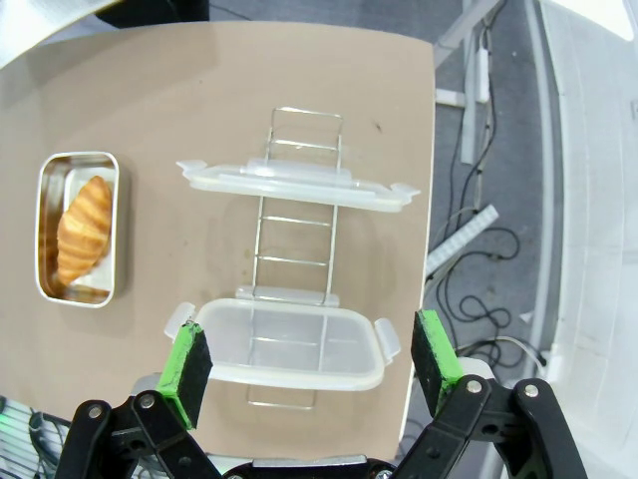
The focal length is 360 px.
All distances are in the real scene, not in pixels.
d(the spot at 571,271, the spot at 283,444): 163 cm.
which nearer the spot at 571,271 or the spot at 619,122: The spot at 619,122.
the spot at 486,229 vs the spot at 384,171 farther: The spot at 486,229.
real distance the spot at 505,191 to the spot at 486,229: 21 cm.
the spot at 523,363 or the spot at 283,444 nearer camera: The spot at 283,444.
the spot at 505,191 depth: 153 cm.
